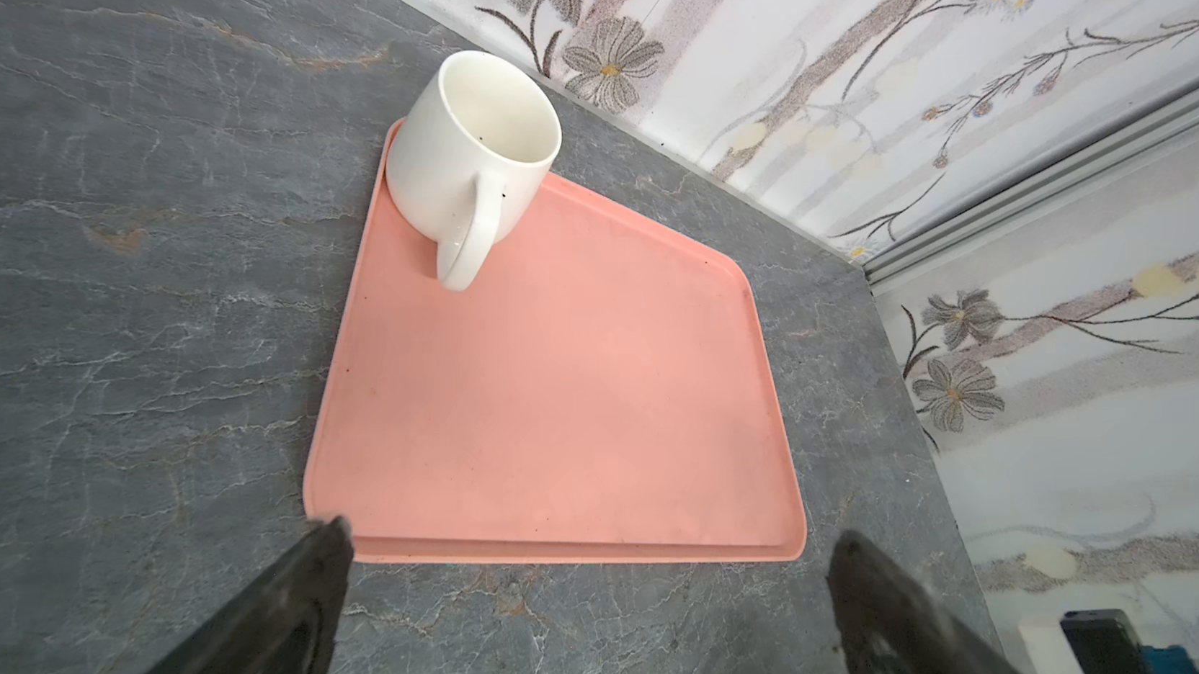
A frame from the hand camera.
How broad is the pink tray? A rough figure will do.
The real width of the pink tray is roughly 27 centimetres.

So how far away from us is the plain white ceramic mug in this picture? A rough figure will do.
The plain white ceramic mug has a depth from the camera of 28 centimetres.

Which has more distance from the camera: the white handle or the pink tray?
As for the pink tray and the white handle, the farther away is the pink tray.

